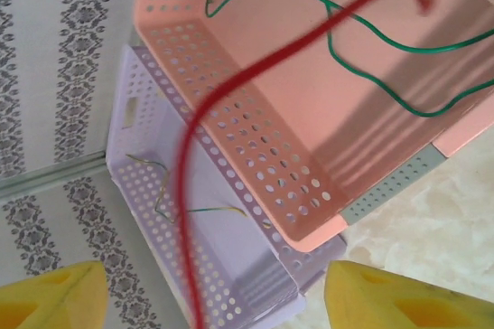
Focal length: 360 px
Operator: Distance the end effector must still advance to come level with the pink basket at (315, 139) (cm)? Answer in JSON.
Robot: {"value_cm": 23}
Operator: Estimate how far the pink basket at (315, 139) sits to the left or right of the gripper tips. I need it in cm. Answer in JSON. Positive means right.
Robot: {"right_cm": 10}
